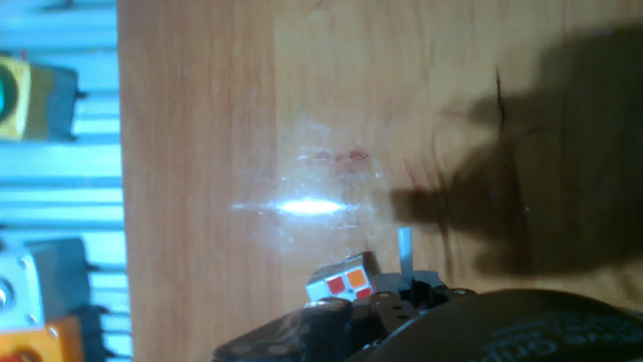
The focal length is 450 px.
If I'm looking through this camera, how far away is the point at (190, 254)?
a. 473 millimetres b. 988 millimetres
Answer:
a.
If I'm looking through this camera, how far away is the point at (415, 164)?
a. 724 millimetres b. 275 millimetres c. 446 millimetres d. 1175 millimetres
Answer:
c.
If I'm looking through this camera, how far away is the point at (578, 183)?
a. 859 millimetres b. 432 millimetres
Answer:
b.
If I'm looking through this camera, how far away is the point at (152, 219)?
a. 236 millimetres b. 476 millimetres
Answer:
b.
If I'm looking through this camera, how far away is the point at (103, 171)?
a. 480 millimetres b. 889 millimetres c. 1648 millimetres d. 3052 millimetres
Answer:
a.
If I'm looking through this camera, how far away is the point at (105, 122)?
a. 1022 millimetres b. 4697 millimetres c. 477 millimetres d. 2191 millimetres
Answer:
c.
